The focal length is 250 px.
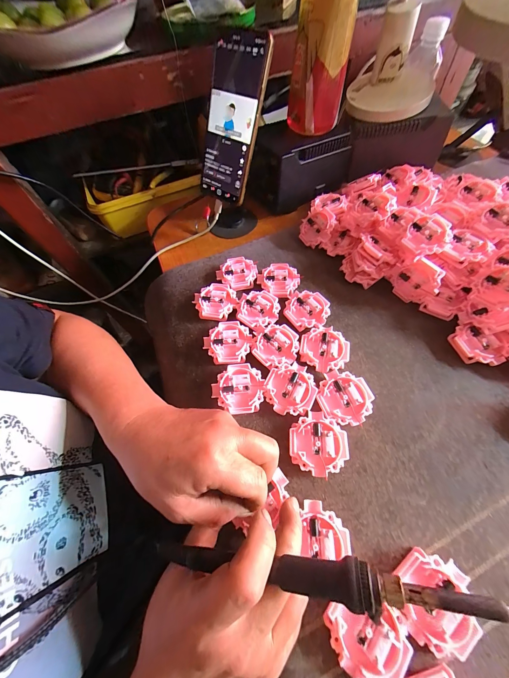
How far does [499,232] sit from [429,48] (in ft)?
1.23

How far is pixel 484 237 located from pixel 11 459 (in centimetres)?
50.9

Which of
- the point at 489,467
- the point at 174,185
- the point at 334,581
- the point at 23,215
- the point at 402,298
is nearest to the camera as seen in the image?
the point at 334,581

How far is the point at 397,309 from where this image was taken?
312 millimetres

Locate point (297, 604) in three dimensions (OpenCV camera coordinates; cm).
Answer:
(2.8, 17.0, 15.8)

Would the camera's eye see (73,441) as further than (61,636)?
Yes

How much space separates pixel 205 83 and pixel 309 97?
0.15 metres

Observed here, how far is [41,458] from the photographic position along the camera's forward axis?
8.05 inches

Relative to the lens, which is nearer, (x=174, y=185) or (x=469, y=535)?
(x=469, y=535)

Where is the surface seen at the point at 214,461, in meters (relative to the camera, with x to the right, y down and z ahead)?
(-0.028, 0.084, 0.168)

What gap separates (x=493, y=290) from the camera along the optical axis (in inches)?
10.46

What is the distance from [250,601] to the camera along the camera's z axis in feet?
0.43

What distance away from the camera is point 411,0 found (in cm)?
35.5

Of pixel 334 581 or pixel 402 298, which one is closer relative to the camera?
pixel 334 581

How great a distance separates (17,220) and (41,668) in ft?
1.72

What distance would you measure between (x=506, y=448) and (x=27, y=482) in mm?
412

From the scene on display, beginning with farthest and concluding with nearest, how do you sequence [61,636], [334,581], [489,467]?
1. [489,467]
2. [61,636]
3. [334,581]

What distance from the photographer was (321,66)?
1.049ft

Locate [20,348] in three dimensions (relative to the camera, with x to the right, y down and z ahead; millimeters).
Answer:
(-223, 9, 235)

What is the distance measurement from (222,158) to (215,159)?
0.034ft

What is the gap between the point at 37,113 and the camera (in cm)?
32.7

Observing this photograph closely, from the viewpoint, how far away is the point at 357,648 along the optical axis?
168 millimetres

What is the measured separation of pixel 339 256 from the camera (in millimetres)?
353
